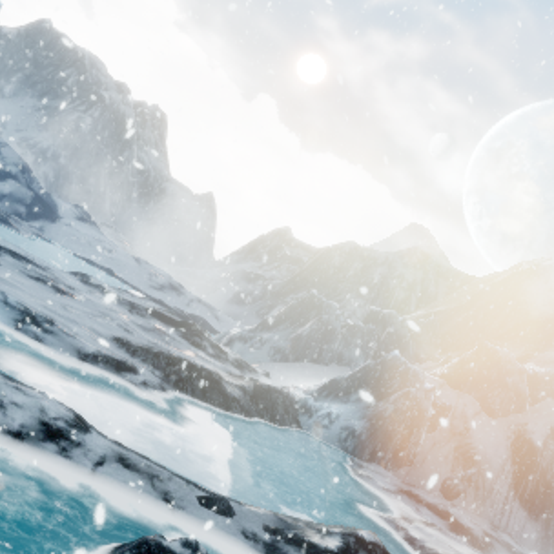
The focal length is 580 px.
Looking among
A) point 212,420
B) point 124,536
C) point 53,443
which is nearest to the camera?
point 124,536

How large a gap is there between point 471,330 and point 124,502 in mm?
48921

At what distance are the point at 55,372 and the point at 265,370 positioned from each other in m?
25.7

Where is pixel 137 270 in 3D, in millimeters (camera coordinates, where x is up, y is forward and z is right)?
(1220, 69184, -14441)

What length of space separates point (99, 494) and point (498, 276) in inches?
2358

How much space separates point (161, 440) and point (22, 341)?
485 centimetres

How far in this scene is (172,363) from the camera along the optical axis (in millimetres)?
24298

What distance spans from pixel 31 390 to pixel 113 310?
20042mm

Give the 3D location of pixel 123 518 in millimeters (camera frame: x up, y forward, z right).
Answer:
(-3911, 11080, -2366)

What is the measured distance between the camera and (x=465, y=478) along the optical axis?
32994 mm

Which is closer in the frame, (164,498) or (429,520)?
(164,498)

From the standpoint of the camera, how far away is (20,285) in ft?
83.8

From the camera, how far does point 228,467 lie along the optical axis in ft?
59.8

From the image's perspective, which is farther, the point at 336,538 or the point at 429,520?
the point at 429,520

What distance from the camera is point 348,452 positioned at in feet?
105

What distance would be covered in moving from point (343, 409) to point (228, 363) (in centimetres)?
745

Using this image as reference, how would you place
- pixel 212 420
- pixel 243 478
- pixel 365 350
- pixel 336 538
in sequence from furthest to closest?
1. pixel 365 350
2. pixel 212 420
3. pixel 243 478
4. pixel 336 538

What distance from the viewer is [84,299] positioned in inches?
1220

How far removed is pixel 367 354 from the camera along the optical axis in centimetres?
5053

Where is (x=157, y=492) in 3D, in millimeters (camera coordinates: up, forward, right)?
(-3912, 12200, -2021)

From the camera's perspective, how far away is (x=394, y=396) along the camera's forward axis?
1394 inches

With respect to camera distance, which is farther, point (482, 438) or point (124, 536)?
point (482, 438)

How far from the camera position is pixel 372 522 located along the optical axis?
20152mm
